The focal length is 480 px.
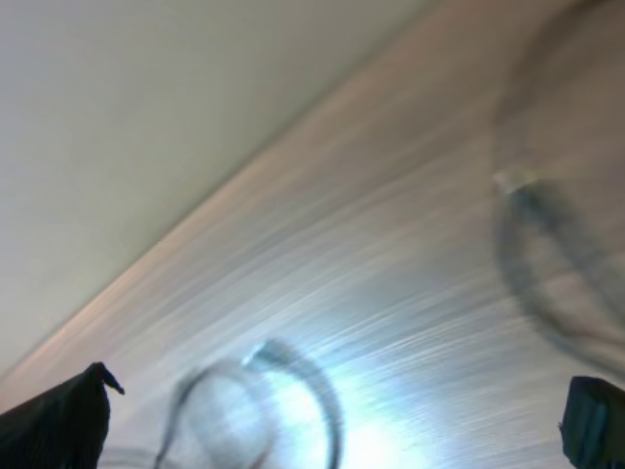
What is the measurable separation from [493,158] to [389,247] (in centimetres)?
10.7

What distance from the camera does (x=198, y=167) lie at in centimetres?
52.0

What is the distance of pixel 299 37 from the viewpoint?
0.40 m

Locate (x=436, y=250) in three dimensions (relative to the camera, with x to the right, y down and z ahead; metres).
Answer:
(0.094, 0.012, 0.359)

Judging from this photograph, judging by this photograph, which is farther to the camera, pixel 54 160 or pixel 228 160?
pixel 228 160

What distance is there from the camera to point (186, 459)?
0.52m

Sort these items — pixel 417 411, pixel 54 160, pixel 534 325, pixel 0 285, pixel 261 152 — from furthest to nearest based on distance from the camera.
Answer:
pixel 0 285, pixel 261 152, pixel 54 160, pixel 417 411, pixel 534 325

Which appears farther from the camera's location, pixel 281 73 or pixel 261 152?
pixel 261 152

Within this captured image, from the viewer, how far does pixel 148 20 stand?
0.35 meters

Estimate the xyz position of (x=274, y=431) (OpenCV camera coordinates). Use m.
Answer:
(-0.033, 0.176, 0.440)

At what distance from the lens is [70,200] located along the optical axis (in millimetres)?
511

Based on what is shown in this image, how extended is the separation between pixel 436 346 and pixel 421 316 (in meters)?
0.02

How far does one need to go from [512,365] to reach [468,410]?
0.04 m

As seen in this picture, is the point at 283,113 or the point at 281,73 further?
the point at 283,113

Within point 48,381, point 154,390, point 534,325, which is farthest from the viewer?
point 48,381

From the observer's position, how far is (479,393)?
323 millimetres

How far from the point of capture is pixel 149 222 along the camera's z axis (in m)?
0.59

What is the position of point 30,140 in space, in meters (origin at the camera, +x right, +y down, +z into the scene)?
(-0.240, -0.080, 0.424)

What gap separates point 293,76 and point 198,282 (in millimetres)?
250

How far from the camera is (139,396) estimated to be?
59.0 cm

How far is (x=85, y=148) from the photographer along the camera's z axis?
0.45 metres

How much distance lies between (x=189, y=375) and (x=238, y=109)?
28.8cm

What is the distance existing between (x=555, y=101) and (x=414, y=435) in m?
0.26
